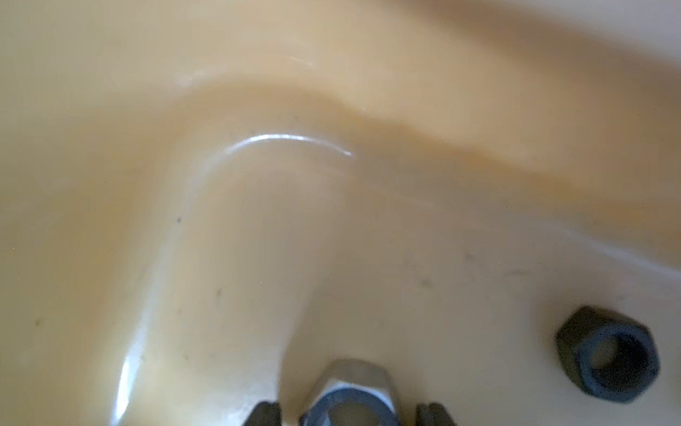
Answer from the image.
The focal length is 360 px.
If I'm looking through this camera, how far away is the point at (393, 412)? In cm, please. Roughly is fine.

9 cm

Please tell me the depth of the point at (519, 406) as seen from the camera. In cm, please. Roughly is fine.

10 cm

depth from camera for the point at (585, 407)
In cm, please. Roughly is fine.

10 cm

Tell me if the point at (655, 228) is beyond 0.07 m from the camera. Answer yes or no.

yes

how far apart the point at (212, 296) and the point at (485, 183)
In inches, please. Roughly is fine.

3 in

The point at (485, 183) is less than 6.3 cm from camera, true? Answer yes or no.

no

